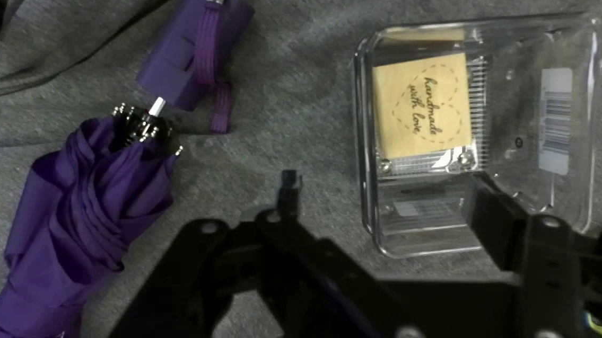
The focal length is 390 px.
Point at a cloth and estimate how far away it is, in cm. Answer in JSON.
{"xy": [301, 126], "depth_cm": 27.0}
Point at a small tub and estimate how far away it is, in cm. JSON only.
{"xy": [480, 117], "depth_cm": 27.0}
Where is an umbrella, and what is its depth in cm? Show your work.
Pixel: (88, 205)
Opposite edges: (23, 189), (122, 257)
Span in the image = √((122 - 23)² + (257 - 189)²) = 120 px
Actual span ≈ 6.7 cm
Depth = focal length × actual span / span in the image = 390 × 6.7 / 120 = 21.8 cm
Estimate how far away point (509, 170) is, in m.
0.266
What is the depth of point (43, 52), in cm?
22.4
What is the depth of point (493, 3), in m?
0.261
